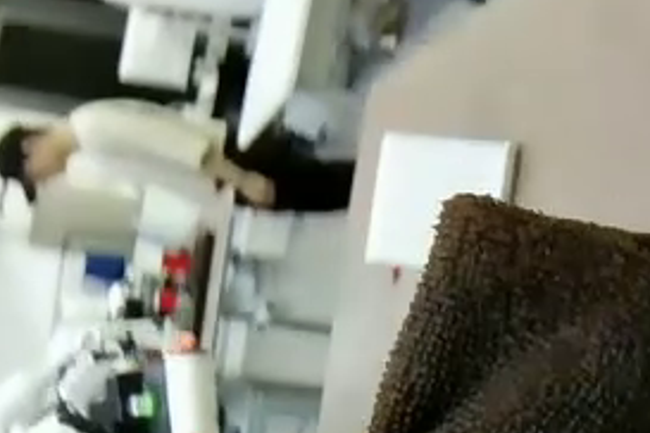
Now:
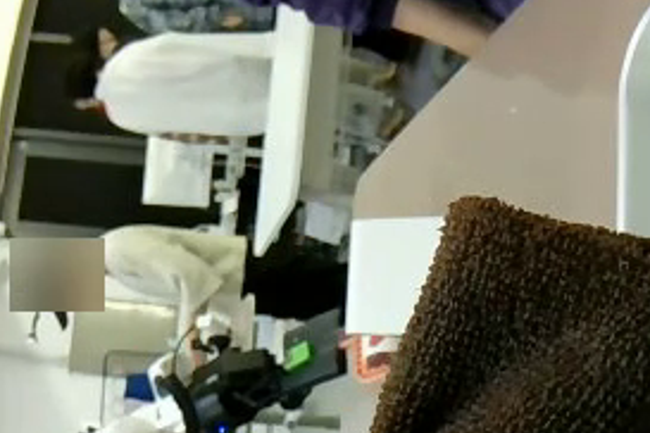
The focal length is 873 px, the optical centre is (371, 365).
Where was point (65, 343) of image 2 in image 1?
[28, 218]
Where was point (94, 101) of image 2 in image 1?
out of view
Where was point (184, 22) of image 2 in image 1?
out of view
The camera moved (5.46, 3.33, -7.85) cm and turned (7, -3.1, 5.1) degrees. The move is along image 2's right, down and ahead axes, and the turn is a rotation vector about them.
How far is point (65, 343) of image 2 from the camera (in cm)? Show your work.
Same point in image 1: (28, 218)
Lens distortion: too large to triangulate
Depth by eye ~ 615.1 cm
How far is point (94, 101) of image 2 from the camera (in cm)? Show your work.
Same point in image 1: out of view, so can't triangulate
Depth by eye ~ 397.4 cm
